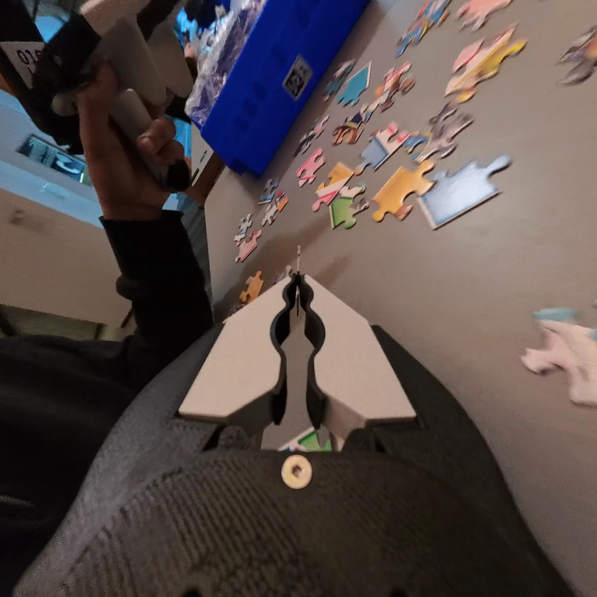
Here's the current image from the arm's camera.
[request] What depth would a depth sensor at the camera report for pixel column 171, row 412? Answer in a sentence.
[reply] It's 6.4 cm away.
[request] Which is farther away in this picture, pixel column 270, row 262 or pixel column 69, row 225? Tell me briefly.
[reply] Probably pixel column 69, row 225.
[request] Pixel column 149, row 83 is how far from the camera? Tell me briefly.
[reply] Depth: 19.9 cm.
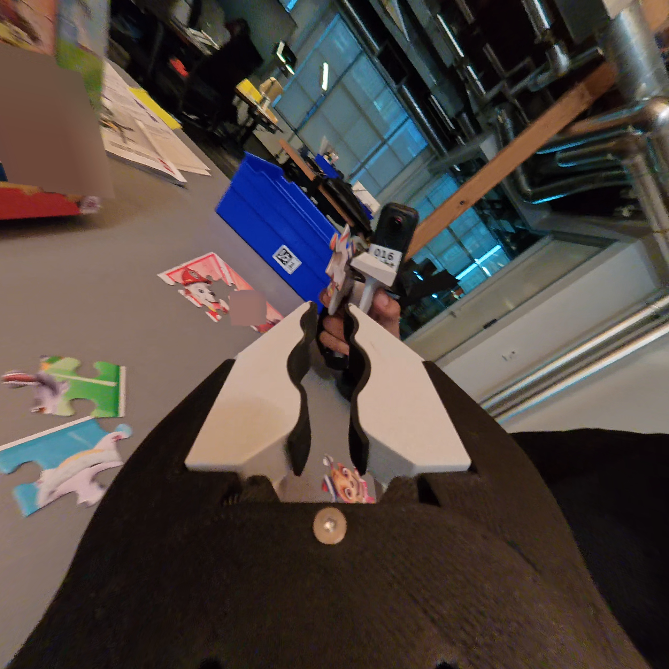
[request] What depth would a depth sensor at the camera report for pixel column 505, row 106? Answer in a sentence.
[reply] It's 318.7 cm away.
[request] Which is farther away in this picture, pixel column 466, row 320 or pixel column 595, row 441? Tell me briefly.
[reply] Probably pixel column 466, row 320.
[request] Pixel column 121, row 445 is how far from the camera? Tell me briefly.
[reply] Depth: 15.7 cm.
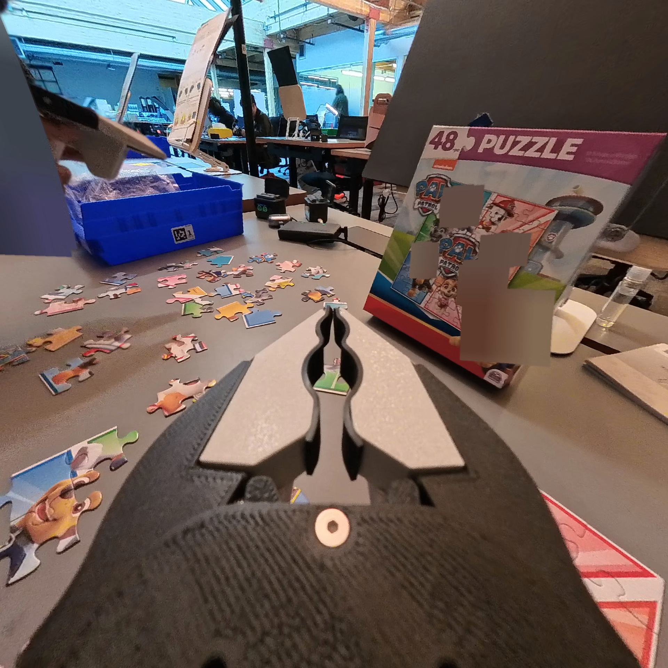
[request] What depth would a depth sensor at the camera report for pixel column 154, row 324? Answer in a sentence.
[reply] It's 35.2 cm away.
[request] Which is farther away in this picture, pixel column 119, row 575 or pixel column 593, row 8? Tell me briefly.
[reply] Probably pixel column 593, row 8.
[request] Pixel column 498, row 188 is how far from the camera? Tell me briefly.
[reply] Depth: 25.4 cm.
